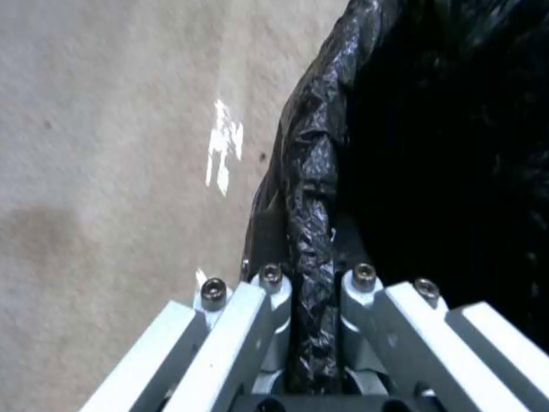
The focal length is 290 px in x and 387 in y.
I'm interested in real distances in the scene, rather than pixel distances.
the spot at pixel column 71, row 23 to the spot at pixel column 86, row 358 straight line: 349 mm
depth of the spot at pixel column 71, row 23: 406 mm
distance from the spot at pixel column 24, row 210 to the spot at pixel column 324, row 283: 361 mm
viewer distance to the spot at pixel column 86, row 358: 282 mm
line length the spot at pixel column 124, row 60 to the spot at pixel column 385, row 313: 449 mm
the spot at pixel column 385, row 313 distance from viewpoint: 81 mm
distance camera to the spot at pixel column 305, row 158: 114 mm
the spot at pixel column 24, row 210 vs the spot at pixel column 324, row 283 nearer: the spot at pixel column 324, row 283
